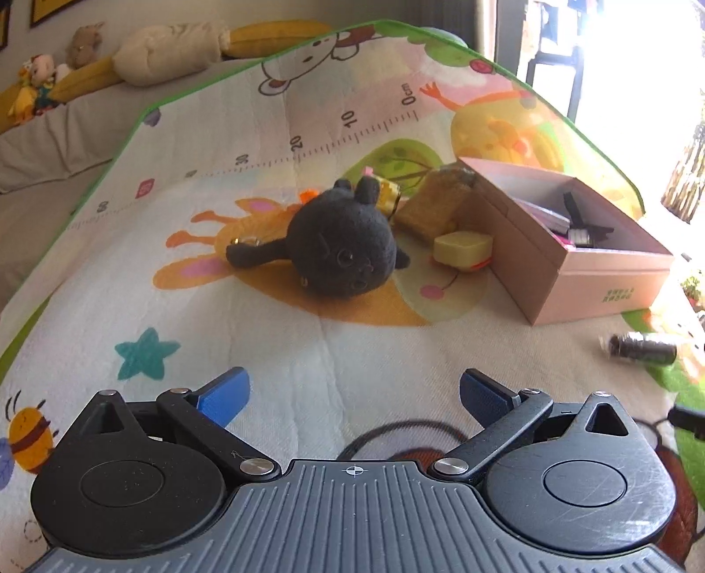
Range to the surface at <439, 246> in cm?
It's about 26 centimeters away.
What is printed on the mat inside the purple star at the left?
The star printed at the left of the mat is teal rather than purple, and nothing is printed inside it.
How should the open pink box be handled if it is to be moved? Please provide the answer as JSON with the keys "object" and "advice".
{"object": "open pink box", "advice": "Keep it upright and level so that its contents do not spill, and avoid squeezing its sides hard."}
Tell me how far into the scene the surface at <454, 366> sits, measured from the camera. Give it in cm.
About 20 centimeters from the camera.
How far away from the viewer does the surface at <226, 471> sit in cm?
6 centimeters.
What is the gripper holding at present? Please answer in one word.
Nothing
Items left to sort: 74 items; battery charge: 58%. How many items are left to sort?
There are 74 items left to sort.
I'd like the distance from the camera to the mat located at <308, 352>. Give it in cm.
The mat located at <308, 352> sits about 20 centimeters away.
